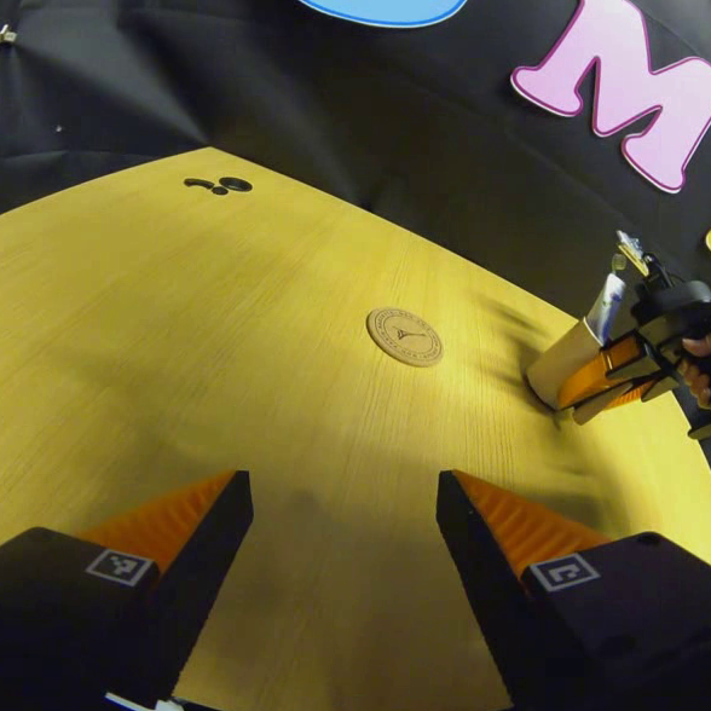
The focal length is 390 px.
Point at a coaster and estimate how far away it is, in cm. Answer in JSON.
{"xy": [404, 336], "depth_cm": 40.1}
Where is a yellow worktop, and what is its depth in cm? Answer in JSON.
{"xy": [122, 348], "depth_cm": 23.8}
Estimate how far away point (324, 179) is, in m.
0.64
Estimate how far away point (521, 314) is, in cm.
59.0
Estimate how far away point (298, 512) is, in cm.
19.7
